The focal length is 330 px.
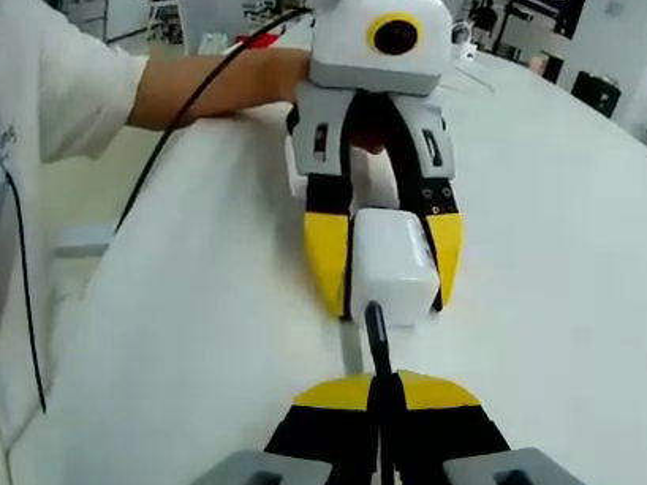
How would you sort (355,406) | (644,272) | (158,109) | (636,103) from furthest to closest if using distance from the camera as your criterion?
1. (636,103)
2. (158,109)
3. (644,272)
4. (355,406)

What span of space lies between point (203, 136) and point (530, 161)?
362mm

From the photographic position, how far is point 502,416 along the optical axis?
11.8 centimetres

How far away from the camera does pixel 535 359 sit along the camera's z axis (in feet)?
0.46

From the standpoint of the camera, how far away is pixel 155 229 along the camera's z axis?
187mm

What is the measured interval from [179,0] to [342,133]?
1.27 m

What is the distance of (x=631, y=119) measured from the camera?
1668 millimetres

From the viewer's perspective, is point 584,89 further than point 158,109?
Yes

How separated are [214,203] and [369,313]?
5.16 inches

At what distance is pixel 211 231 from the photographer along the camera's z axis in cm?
19.1

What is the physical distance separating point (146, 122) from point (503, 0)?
256.06 inches

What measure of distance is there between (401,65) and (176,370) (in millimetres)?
185

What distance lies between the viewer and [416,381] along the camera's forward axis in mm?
101

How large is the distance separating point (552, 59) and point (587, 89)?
1.19 metres

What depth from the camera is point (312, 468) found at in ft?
0.19

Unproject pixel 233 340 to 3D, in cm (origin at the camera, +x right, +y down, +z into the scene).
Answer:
(-4.1, 4.3, 14.1)

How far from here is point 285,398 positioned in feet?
0.41

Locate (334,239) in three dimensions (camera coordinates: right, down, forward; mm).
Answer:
(5, -1, 153)

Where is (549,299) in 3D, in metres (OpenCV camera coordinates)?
(0.139, 0.038, 0.172)

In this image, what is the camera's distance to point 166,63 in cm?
30.7

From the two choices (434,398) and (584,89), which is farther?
(584,89)

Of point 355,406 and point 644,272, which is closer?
point 355,406

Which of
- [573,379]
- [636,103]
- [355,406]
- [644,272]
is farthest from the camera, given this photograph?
[636,103]
